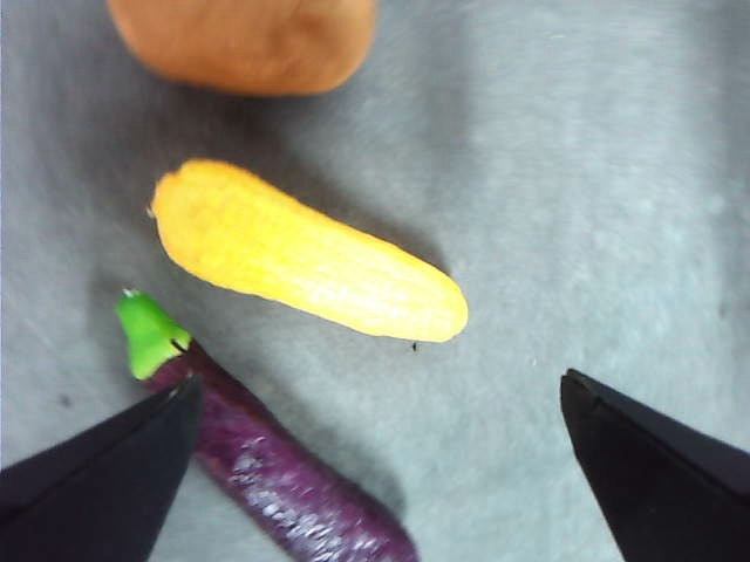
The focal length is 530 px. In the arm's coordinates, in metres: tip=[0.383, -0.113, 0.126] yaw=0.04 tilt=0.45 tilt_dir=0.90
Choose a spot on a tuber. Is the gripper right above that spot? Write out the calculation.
Tuber: at (247, 40)
Going straight down, the gripper lands at: (308, 337)
Error right in the picture ≈ -0.028 m
Error up in the picture ≈ 0.107 m
Picture right, in the arm's axes = (cos(yaw), sin(yaw)) = (cos(0.04), sin(0.04)) = (0.999, 0.040)
Picture up, in the arm's axes = (-sin(yaw), cos(yaw)) = (-0.040, 0.999)
Move = error right * picture right + error up * picture up = -0.028 * (0.999, 0.040) + 0.107 * (-0.040, 0.999) = (-0.032, 0.106) m
New position = tip + move = (0.383, -0.113) + (-0.032, 0.106) = (0.351, -0.007) m
Distance to move = sqrt((-0.032)^2 + 0.106^2) = 0.111 m
Lined up (within 0.02 m)? 0.111 >= 0.02, so no
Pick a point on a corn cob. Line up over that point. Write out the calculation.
Corn cob: at (307, 261)
Going straight down, the gripper lands at: (308, 337)
Error right in the picture ≈ -0.007 m
Error up in the picture ≈ 0.033 m
Picture right, in the arm's axes = (cos(yaw), sin(yaw)) = (cos(0.04), sin(0.04)) = (0.999, 0.040)
Picture up, in the arm's axes = (-sin(yaw), cos(yaw)) = (-0.040, 0.999)
Move = error right * picture right + error up * picture up = -0.007 * (0.999, 0.040) + 0.033 * (-0.040, 0.999) = (-0.008, 0.033) m
New position = tip + move = (0.383, -0.113) + (-0.008, 0.033) = (0.375, -0.080) m
Distance to move = sqrt((-0.008)^2 + 0.033^2) = 0.034 m
Lined up before moving (within 0.02 m)? 0.034 >= 0.02, so no
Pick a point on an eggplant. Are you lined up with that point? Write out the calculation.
Eggplant: at (271, 470)
Going straight down, the gripper lands at: (308, 337)
Error right in the picture ≈ -0.020 m
Error up in the picture ≈ -0.046 m
Picture right, in the arm's axes = (cos(yaw), sin(yaw)) = (cos(0.04), sin(0.04)) = (0.999, 0.040)
Picture up, in the arm's axes = (-sin(yaw), cos(yaw)) = (-0.040, 0.999)
Move = error right * picture right + error up * picture up = -0.020 * (0.999, 0.040) + (-0.046) * (-0.040, 0.999) = (-0.018, -0.047) m
New position = tip + move = (0.383, -0.113) + (-0.018, -0.047) = (0.365, -0.160) m
Distance to move = sqrt((-0.018)^2 + (-0.047)^2) = 0.050 m
Lined up (within 0.02 m)? 0.050 >= 0.02, so no
